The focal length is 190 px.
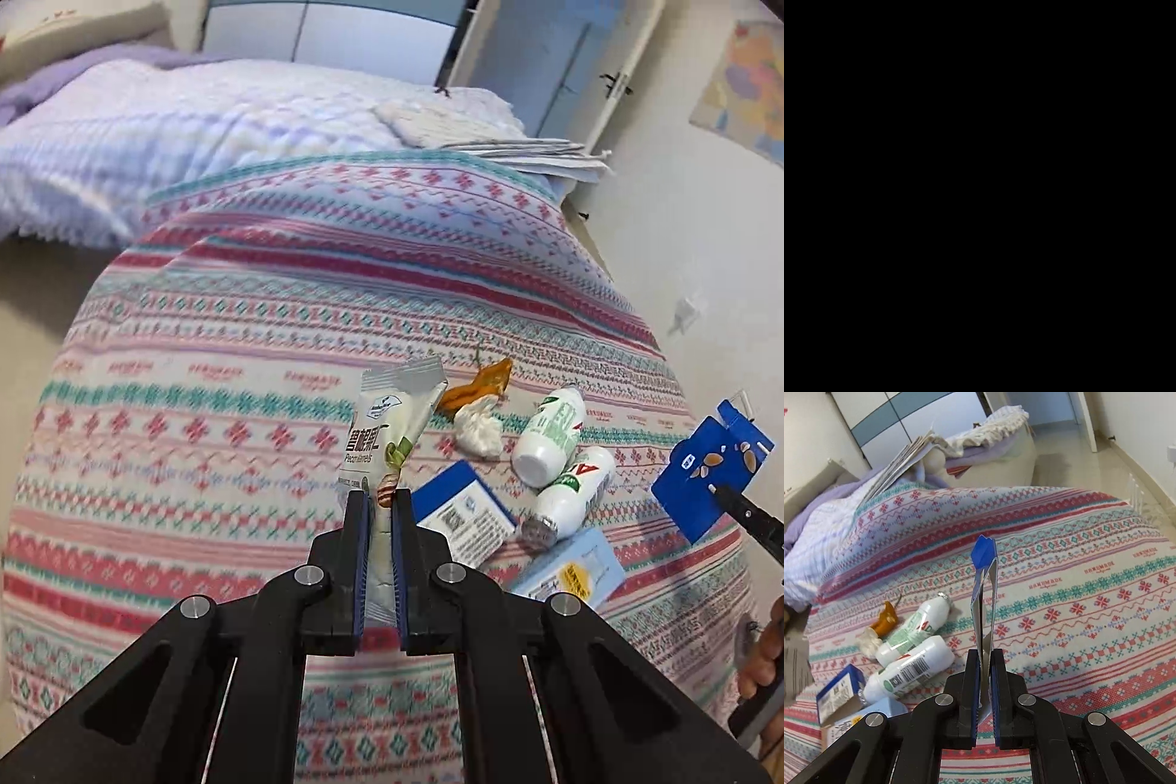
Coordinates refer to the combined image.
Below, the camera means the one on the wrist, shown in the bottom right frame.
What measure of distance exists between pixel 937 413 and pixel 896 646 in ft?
8.289

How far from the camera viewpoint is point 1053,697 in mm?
177

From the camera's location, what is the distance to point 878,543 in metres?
0.353

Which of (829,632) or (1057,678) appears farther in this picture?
(829,632)

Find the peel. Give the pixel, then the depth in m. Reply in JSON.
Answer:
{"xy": [886, 623], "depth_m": 0.292}

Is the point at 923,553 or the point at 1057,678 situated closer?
the point at 1057,678

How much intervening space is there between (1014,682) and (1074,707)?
4.92 inches

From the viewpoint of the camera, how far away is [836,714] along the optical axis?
201mm

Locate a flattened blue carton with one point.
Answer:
[984,585]

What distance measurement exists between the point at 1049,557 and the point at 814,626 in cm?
55.9

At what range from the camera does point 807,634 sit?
410mm

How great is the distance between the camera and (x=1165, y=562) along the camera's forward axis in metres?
0.205

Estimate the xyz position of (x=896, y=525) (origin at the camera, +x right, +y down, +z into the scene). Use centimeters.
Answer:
(-14.4, -10.7, 33.8)

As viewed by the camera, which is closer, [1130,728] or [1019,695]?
[1019,695]

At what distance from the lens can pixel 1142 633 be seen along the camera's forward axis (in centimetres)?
18.1

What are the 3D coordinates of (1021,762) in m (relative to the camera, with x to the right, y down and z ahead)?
(0.036, 0.155, 0.141)

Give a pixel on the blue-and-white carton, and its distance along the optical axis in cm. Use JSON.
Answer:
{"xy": [840, 689], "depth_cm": 21.9}

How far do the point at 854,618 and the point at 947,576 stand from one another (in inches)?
9.06

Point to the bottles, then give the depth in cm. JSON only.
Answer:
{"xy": [913, 660], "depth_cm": 20.7}

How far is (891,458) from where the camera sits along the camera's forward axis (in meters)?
2.202

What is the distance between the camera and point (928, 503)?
33.2 cm
